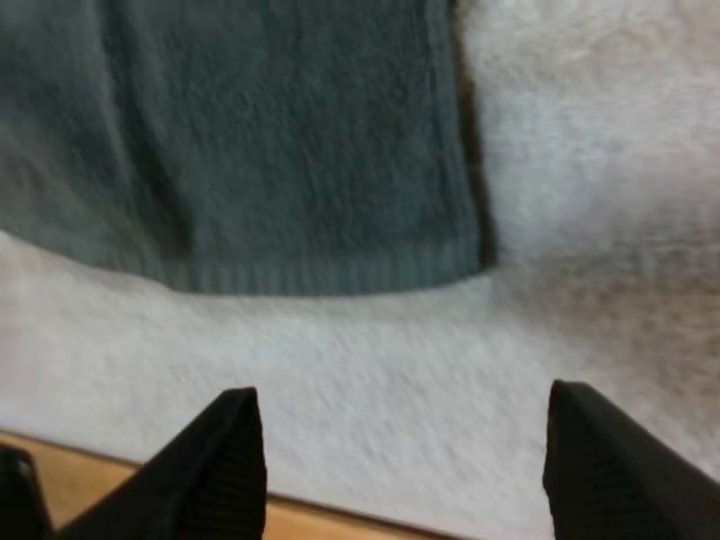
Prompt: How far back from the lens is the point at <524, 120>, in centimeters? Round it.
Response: The point at <524, 120> sits about 18 centimeters away.

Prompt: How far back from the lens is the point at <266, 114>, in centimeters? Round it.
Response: The point at <266, 114> sits about 23 centimeters away.

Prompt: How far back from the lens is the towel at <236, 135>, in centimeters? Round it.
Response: The towel at <236, 135> sits about 25 centimeters away.

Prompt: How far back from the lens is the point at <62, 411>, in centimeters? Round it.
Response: The point at <62, 411> sits about 39 centimeters away.

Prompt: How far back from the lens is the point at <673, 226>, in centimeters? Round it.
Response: The point at <673, 226> sits about 16 centimeters away.

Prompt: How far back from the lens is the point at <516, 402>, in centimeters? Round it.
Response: The point at <516, 402> sits about 20 centimeters away.

